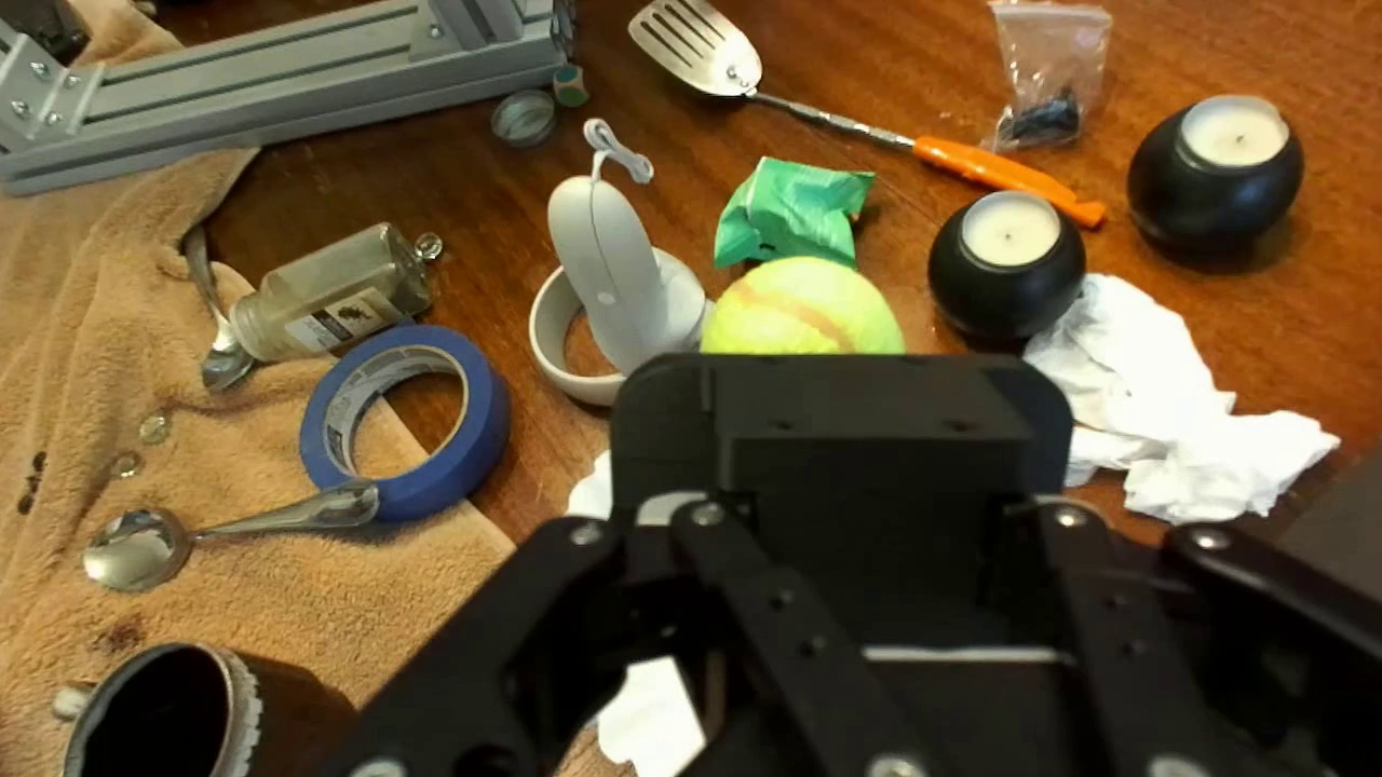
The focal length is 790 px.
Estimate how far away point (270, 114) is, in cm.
56.4
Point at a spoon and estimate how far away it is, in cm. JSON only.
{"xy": [136, 551], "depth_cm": 42.3}
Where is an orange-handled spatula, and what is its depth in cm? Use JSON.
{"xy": [1004, 173], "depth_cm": 40.9}
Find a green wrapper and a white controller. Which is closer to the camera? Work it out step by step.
Green wrapper: pixel (793, 209), depth ≈ 39.7 cm
White controller: pixel (622, 291), depth ≈ 34.7 cm
Depths: 34.7 < 39.7
Answer: white controller
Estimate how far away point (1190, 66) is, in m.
0.428
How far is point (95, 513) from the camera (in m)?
0.446
